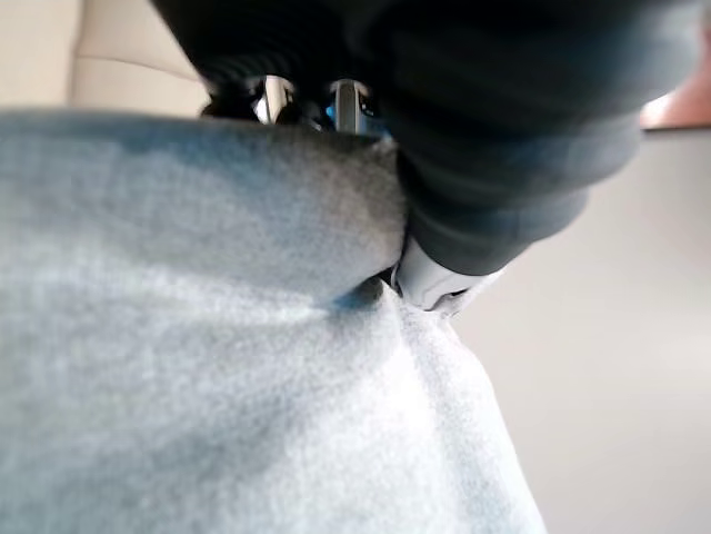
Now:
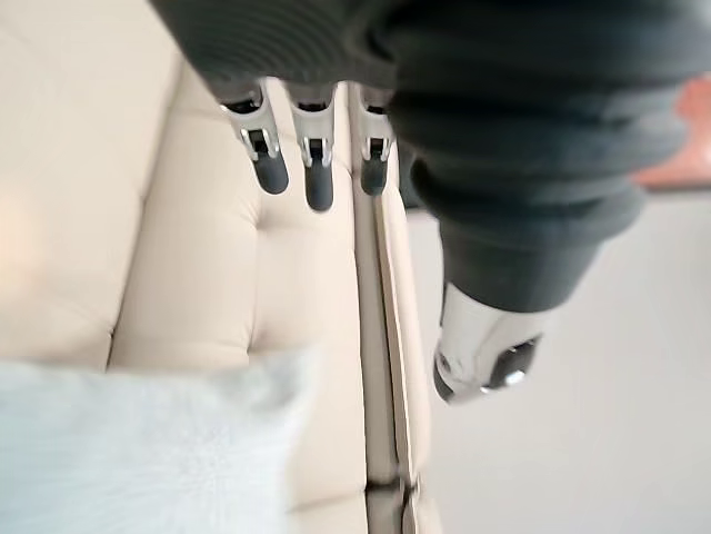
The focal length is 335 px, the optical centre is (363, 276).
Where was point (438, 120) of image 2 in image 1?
on the gripper
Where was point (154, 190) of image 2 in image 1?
hidden
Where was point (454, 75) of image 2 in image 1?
on the gripper
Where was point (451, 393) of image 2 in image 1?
on the gripper
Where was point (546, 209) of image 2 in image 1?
on the gripper
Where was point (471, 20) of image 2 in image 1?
on the gripper
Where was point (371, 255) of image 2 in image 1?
hidden
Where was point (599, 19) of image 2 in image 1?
on the gripper
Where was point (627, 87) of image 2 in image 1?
on the gripper
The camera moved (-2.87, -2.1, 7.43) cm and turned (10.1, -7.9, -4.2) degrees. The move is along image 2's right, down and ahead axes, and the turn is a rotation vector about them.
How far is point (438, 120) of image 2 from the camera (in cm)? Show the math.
In image 1: it moves with the camera, so can't triangulate
Estimated depth ≈ 5.4 cm
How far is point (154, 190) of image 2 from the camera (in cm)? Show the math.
In image 1: hidden, so can't triangulate
Estimated depth ≈ 49.5 cm
